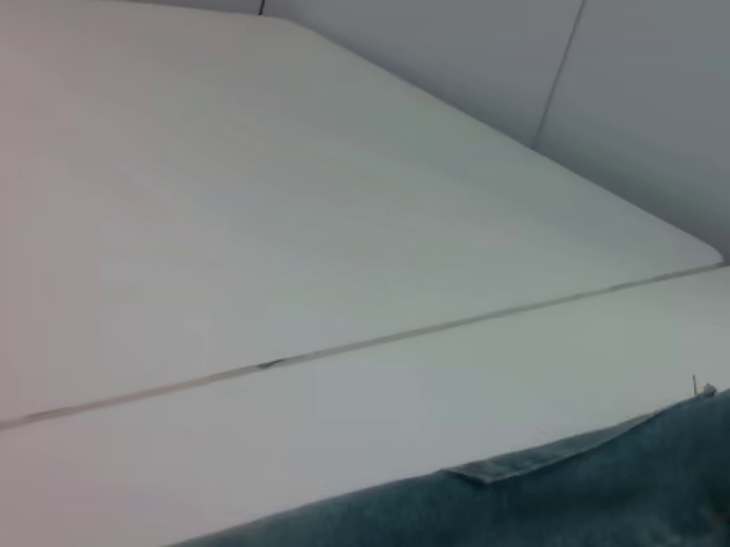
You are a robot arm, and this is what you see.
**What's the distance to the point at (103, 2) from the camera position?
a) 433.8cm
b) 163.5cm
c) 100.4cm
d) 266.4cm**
c

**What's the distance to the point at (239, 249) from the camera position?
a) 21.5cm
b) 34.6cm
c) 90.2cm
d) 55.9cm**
d

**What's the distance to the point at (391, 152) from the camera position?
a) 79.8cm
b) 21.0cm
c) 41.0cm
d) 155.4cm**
a

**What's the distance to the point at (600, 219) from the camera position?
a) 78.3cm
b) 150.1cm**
a

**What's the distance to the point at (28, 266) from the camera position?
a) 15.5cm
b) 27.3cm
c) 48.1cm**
c

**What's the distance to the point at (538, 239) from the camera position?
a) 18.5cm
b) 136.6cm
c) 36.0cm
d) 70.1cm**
d

